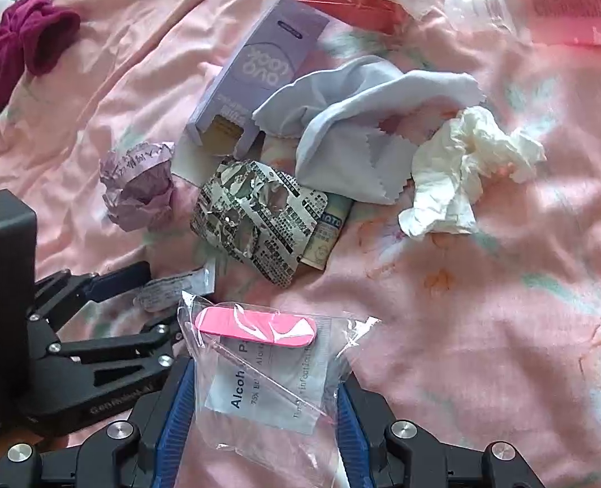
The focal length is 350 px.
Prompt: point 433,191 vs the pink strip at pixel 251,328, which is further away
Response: point 433,191

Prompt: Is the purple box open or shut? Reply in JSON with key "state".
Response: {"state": "open"}

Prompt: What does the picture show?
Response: A black gripper holds a clear plastic packet above a pink patterned fabric scattered with crumpled paper, a grey cloth and a small box.

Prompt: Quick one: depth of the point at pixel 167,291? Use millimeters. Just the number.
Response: 220

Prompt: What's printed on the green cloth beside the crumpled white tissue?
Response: The cloth beside the tissue is light grey, not green, and no print is visible on it.

